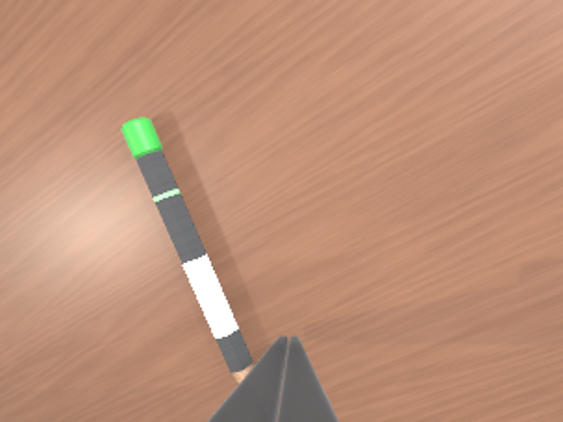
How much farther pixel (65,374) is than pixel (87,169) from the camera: 2.5 cm.
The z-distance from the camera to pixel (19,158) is 17.2 cm.
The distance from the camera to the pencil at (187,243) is 14.5 cm.
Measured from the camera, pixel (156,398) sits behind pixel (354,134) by 4.5 cm.
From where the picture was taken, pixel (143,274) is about 16.5 cm away.
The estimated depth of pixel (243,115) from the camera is 14.0 cm.
